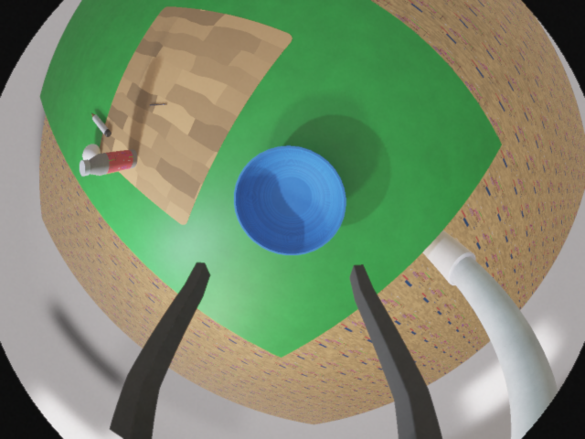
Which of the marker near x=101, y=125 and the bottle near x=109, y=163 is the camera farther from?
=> the marker
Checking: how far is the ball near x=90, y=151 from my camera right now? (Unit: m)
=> 0.293 m
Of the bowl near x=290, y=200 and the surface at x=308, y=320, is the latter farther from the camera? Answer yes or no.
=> yes
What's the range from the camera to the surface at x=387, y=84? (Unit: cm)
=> 24.8 cm
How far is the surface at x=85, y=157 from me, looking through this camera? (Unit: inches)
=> 11.3 in
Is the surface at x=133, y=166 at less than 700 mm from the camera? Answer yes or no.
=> yes
